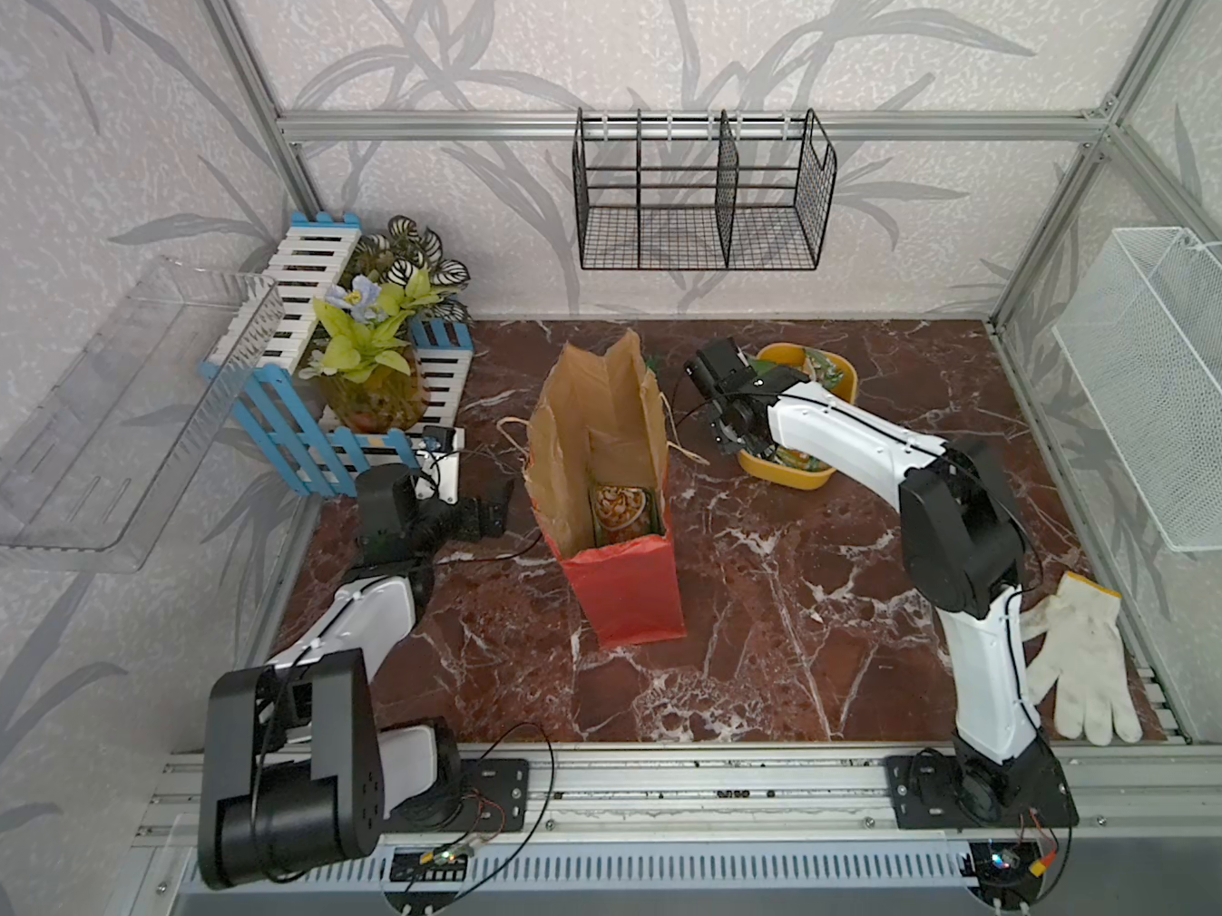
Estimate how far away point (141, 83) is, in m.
0.743
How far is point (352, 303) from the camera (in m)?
0.847
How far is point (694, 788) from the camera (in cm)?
76.8
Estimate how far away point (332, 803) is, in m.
0.415
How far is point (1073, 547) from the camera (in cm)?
95.3
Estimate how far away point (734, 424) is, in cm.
74.5
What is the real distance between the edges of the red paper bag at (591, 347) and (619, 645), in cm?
37.5
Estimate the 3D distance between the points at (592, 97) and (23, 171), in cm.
63.4
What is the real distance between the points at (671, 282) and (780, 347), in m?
0.245
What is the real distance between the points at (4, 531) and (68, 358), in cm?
16.8
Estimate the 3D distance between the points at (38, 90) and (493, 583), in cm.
71.5
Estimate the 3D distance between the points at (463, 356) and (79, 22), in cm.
63.1
